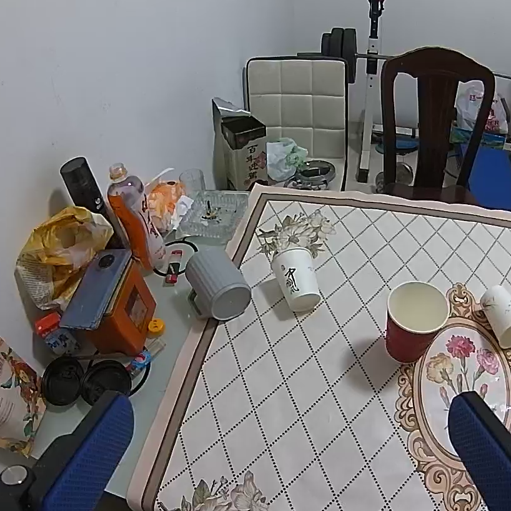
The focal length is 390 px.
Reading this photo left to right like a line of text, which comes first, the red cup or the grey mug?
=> the grey mug
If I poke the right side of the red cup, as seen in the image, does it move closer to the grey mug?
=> yes
